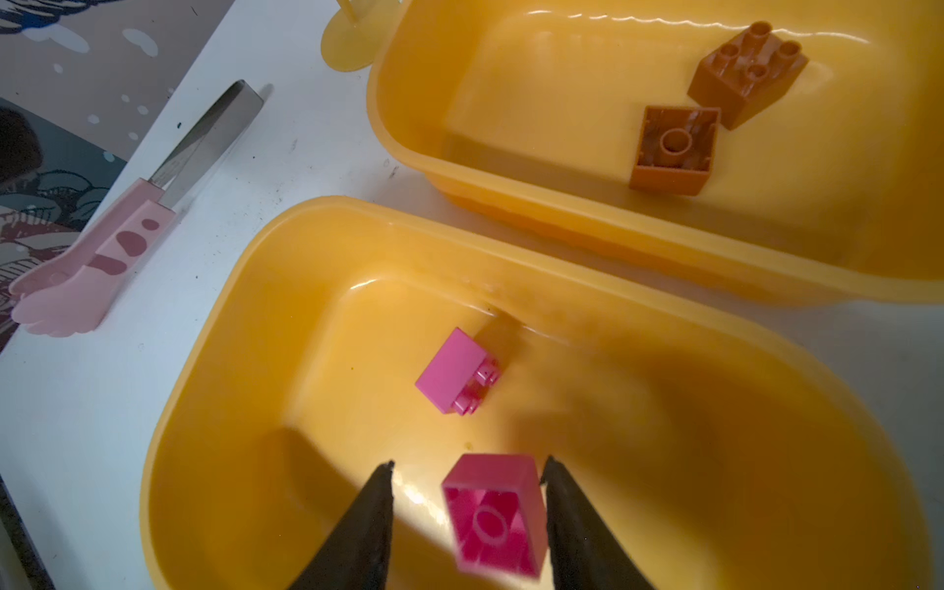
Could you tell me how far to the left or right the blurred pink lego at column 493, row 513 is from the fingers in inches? right by 0.3
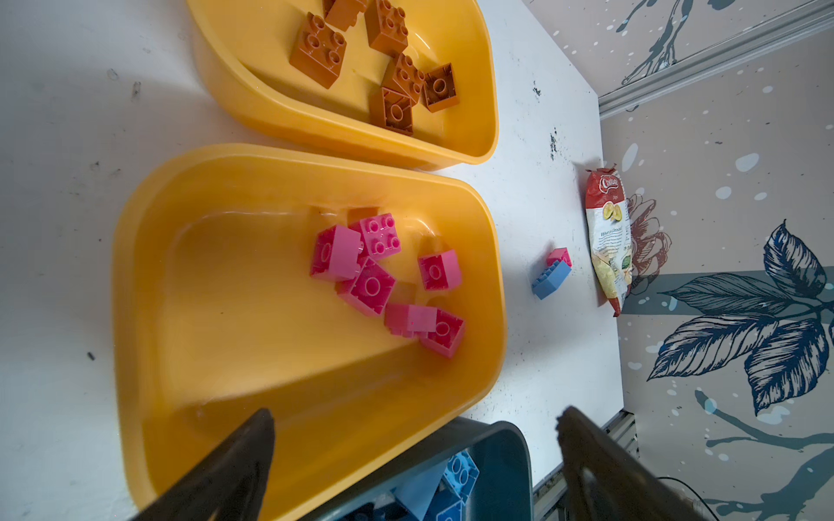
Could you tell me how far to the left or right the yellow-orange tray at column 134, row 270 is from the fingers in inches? left by 4.0
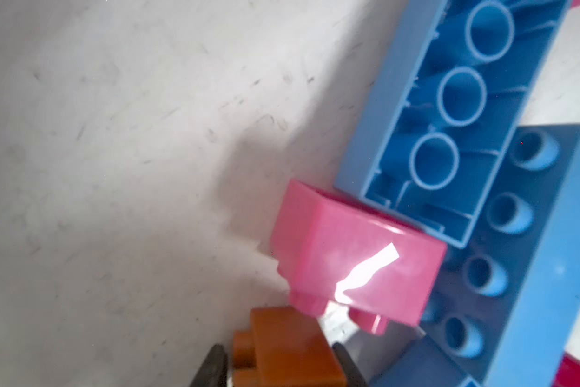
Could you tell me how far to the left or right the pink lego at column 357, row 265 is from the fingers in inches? right by 0.7
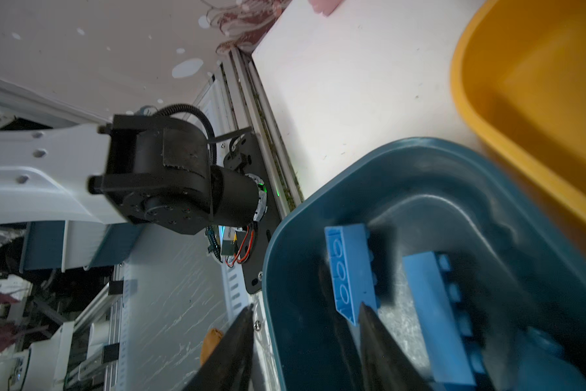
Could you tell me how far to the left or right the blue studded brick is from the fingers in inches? right by 1.2
